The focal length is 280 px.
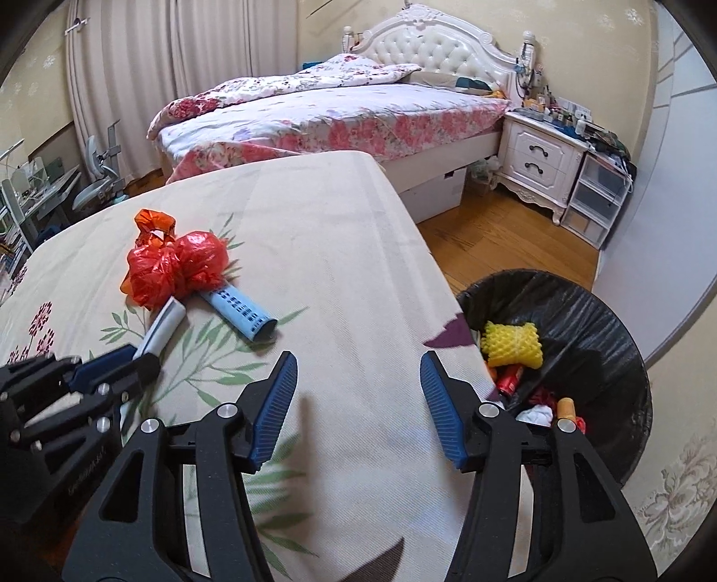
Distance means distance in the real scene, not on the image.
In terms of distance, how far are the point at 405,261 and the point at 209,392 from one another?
0.502 ft

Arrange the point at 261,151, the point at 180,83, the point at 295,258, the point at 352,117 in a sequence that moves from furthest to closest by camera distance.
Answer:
the point at 180,83 > the point at 352,117 > the point at 261,151 > the point at 295,258

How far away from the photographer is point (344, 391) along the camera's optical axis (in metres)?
0.130

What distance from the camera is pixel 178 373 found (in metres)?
0.133

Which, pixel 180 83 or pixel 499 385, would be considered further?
pixel 180 83

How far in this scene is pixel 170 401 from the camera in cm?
12.1

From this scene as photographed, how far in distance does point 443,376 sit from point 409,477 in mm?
51

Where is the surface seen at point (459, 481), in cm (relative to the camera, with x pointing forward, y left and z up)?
(9.6, -4.5, -8.7)

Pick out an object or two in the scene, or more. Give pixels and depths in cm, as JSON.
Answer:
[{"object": "bed", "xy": [336, 112], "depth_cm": 68.0}, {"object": "black-lined trash bin", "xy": [596, 314], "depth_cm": 24.7}, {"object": "white nightstand", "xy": [542, 152], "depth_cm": 120.5}, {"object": "packet", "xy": [164, 325], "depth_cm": 14.1}, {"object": "blue tube", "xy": [242, 314], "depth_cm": 15.0}, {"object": "red bags", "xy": [179, 264], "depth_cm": 15.5}]

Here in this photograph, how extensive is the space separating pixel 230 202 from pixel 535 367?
0.383 metres

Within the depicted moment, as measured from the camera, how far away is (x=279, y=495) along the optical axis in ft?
0.308

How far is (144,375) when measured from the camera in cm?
11.6

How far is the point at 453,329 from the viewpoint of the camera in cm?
15.4

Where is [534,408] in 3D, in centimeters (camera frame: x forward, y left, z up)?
(24.9, -20.0, -13.7)

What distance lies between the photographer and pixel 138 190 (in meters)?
1.930

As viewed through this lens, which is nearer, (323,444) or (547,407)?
(323,444)

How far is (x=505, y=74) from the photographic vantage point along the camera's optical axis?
1280 mm

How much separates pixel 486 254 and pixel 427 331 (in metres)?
1.178
